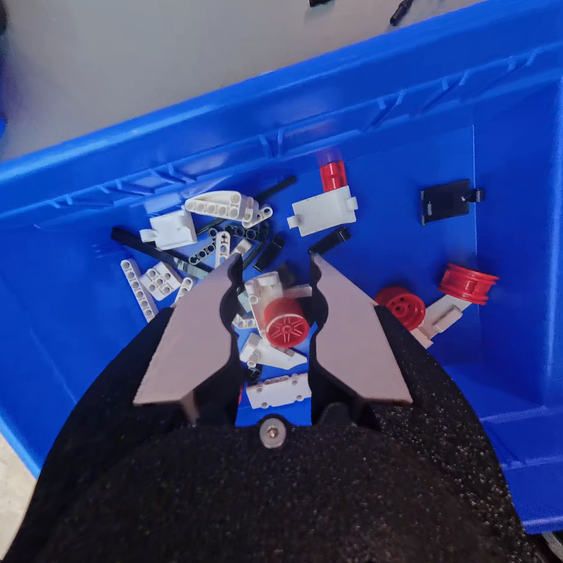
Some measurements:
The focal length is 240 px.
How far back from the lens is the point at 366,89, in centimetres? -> That's 7.9 cm.
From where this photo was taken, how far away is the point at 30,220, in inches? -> Looks like 4.5 in.
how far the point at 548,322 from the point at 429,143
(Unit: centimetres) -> Approximately 13.3 cm.
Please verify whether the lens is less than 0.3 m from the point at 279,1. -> yes
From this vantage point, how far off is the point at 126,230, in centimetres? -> The depth is 17.6 cm.
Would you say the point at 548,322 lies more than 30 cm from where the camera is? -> no
